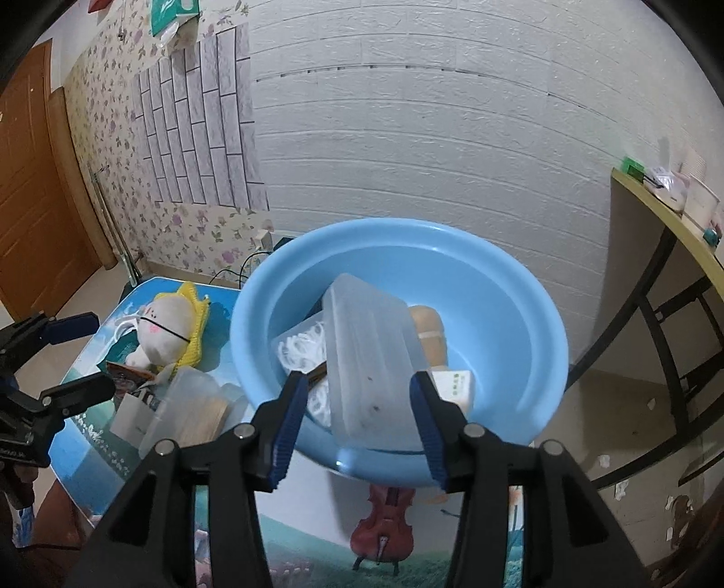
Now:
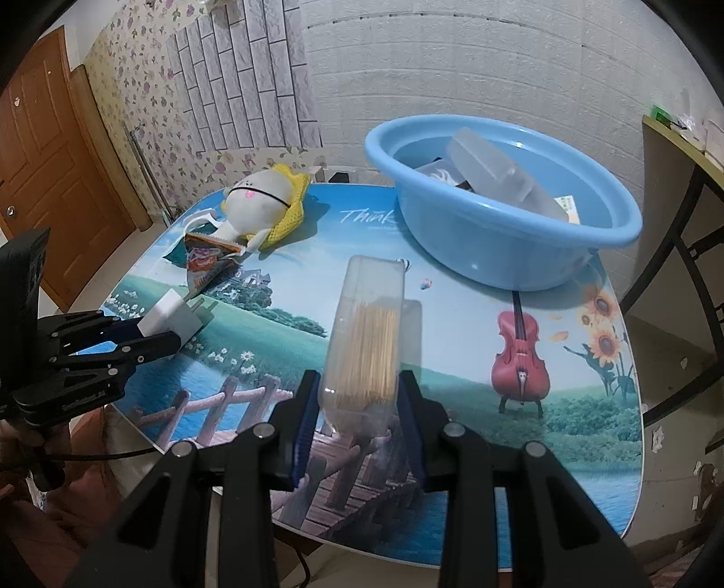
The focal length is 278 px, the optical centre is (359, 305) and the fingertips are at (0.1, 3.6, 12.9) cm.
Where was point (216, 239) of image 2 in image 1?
[132, 367]
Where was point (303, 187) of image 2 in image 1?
[202, 317]
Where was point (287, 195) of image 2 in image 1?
[186, 330]
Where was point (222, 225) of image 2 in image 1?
[139, 347]
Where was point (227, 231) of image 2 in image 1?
[142, 357]
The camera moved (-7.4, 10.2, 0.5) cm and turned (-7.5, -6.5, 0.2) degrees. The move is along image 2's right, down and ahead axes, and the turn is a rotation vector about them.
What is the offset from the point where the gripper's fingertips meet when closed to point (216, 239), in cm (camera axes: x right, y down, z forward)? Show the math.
Same point in image 1: (132, 367)
Lens distortion: too large to triangulate
Depth ≈ 24.1 cm
Right of the camera ≈ -14.0 cm
Down from the camera ≈ -6.4 cm
Offset = (right, down, depth) - fingertips = (-14.0, -6.4, 24.1) - (0.1, 3.6, 12.9) = (-14.1, -10.0, 11.2) cm
Between the fingers? no
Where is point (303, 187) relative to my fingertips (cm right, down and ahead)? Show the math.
Same point in image 1: (202, 317)
Lens distortion: too large to triangulate
Depth ≈ 25.8 cm
Right of the camera ≈ -5.7 cm
Down from the camera ≈ -11.8 cm
Offset = (right, down, depth) - fingertips = (-5.7, -11.8, 25.8) - (0.1, 3.6, 12.9) = (-5.8, -15.4, 12.9) cm
Between the fingers? no
